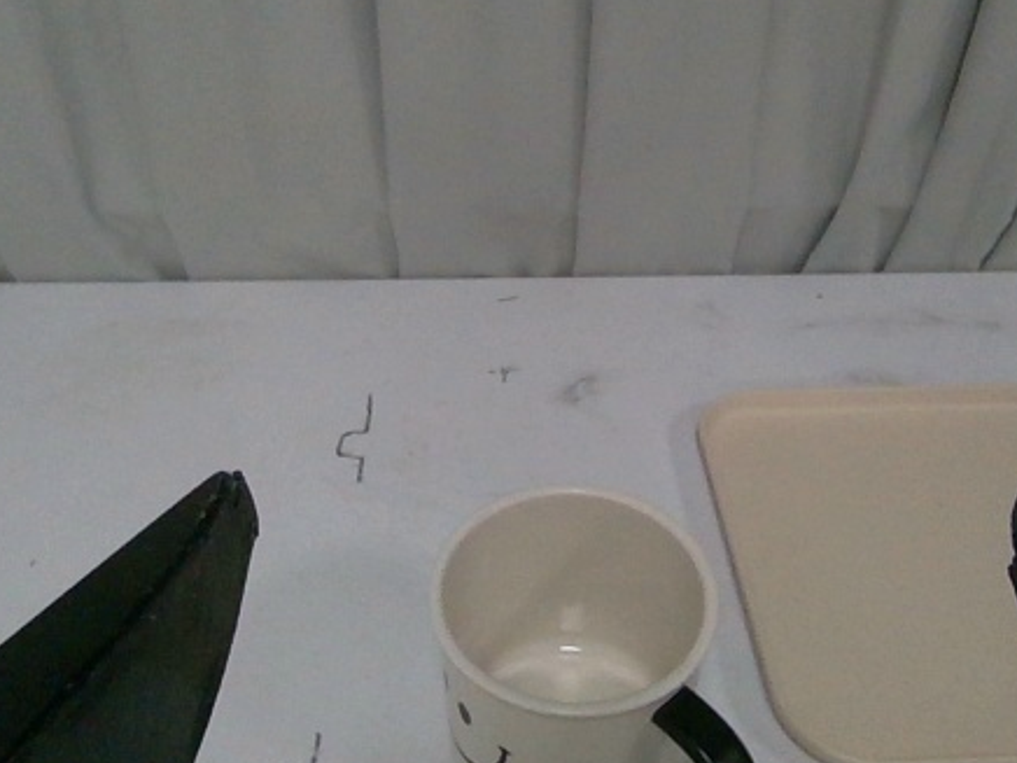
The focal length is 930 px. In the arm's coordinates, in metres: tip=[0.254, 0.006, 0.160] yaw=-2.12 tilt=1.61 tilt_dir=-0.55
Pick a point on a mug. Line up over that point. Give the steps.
Mug: at (572, 598)
Spot straight below the gripper: below the picture
Gap right in the picture ≈ 0.014 m
Gap up in the picture ≈ 0.193 m
Picture right, in the arm's axes = (cos(yaw), sin(yaw)) = (cos(-2.12), sin(-2.12)) = (-0.522, -0.853)
Picture up, in the arm's axes = (-sin(yaw), cos(yaw)) = (0.853, -0.522)
Move = gap right × picture right + gap up × picture up = 0.014 × (-0.522, -0.853) + 0.193 × (0.853, -0.522) = (0.157, -0.113) m
Goal = tip + move = (0.254, 0.006) + (0.157, -0.113) = (0.411, -0.107) m
Distance to move = √(0.157² + (-0.113)²) = 0.193 m
Lined up before moving (within 0.02 m)? 0.193 ≥ 0.02, so no
